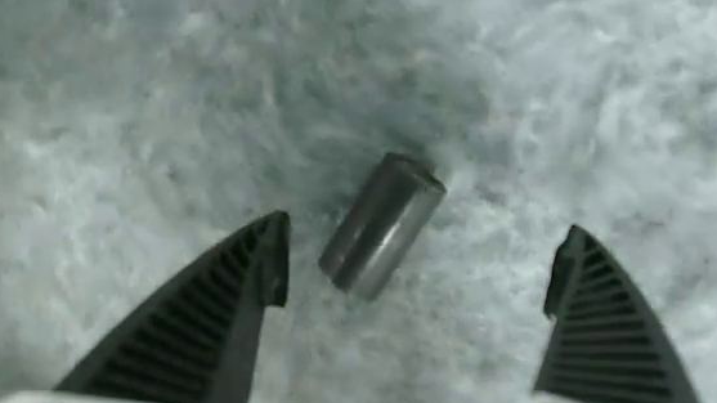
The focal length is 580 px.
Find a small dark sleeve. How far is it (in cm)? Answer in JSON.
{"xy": [381, 223], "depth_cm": 14.5}
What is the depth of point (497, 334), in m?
0.15
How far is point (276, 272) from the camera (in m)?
0.12
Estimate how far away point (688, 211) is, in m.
0.14
